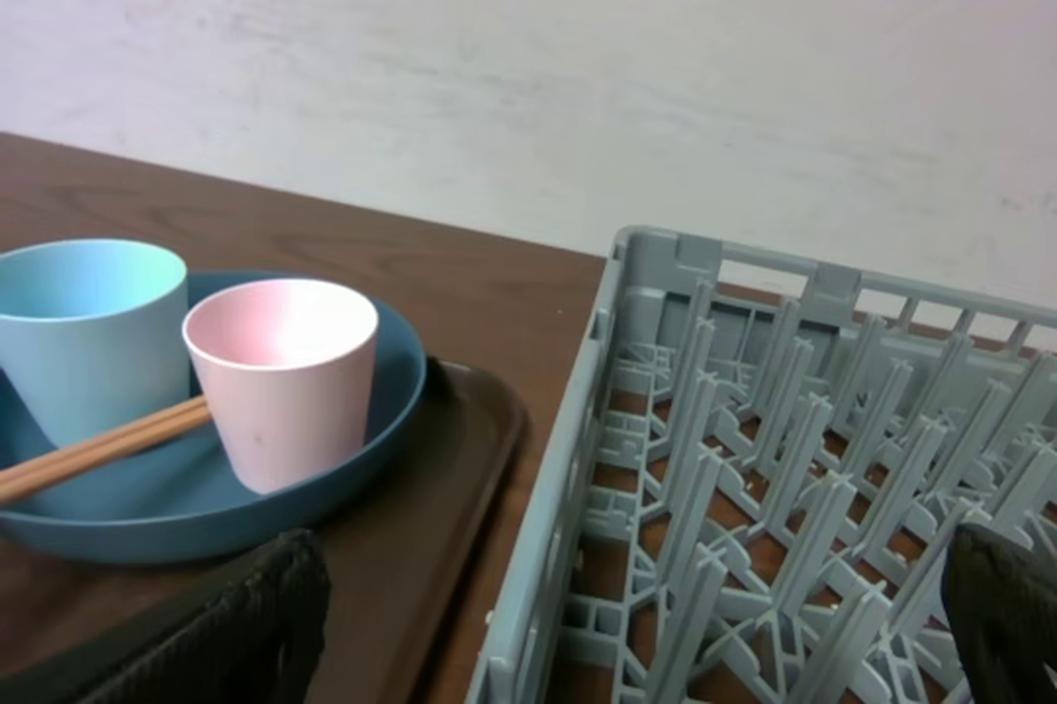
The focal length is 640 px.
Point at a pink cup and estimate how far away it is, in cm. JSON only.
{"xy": [280, 333], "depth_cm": 30.2}
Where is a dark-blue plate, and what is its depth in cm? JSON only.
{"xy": [167, 491], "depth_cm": 28.4}
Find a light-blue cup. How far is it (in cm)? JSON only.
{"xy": [92, 292], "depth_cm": 29.5}
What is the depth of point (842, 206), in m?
0.563
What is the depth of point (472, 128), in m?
0.564
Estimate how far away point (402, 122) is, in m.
0.567
